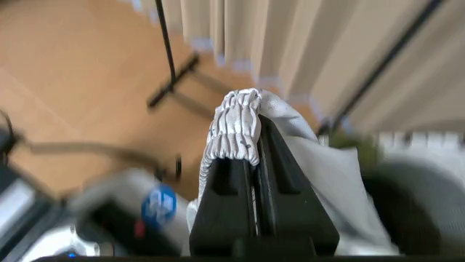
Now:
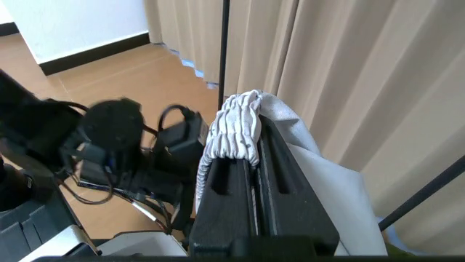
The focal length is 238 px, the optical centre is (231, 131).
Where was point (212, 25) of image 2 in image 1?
out of view
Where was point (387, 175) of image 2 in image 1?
[341, 71]
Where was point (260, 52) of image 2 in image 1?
out of view
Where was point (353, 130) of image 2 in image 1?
[305, 31]
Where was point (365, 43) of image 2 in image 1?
out of view
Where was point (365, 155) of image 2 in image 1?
[320, 56]
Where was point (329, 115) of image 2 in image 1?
[280, 19]
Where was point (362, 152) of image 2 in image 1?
[317, 53]
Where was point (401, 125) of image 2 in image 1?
[350, 15]
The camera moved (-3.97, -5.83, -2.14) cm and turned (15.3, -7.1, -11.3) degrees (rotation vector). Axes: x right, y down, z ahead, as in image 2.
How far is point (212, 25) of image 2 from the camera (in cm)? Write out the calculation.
Same point in image 1: out of view, so can't triangulate
Estimated depth ≈ 122.2 cm
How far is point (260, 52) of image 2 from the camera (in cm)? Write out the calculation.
Same point in image 1: out of view, so can't triangulate
Estimated depth ≈ 108.3 cm
